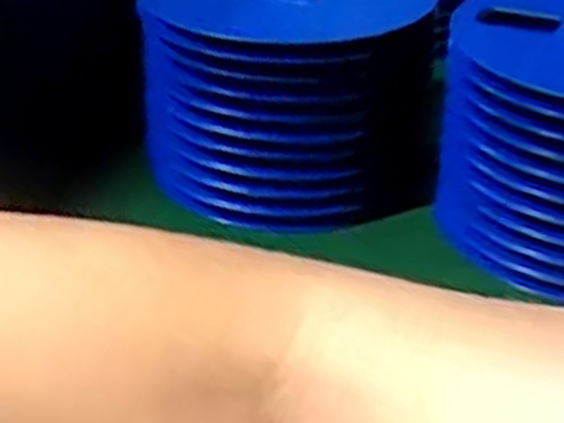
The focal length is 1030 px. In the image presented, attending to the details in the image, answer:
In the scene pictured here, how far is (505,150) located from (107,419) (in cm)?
33.8

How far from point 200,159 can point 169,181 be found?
0.03 m

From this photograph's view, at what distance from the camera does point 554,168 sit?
1.694 feet

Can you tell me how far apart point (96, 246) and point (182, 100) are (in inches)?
13.35

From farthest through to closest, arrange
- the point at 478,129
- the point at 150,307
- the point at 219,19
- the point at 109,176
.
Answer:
the point at 109,176 → the point at 219,19 → the point at 478,129 → the point at 150,307

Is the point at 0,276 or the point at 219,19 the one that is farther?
the point at 219,19

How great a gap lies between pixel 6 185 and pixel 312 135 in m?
0.31

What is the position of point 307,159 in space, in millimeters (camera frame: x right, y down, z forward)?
(14, -29, 578)

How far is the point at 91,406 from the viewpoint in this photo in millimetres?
238

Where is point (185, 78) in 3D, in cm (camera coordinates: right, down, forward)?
(-5.4, -7.5, 57.4)

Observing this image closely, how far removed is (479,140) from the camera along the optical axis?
537 millimetres

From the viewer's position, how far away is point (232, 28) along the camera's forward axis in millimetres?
630

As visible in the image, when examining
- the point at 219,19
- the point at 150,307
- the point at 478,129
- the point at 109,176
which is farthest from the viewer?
the point at 109,176

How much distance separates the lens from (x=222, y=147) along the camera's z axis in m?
0.58

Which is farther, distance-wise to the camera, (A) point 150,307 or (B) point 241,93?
(B) point 241,93

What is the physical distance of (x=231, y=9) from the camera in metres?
0.63

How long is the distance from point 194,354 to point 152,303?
16 mm

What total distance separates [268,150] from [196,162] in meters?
0.05

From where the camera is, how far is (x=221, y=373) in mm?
237

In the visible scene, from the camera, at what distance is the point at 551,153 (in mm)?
511

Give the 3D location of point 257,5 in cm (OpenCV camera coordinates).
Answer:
(-1.5, -12.3, 61.0)

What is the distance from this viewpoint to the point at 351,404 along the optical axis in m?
0.23
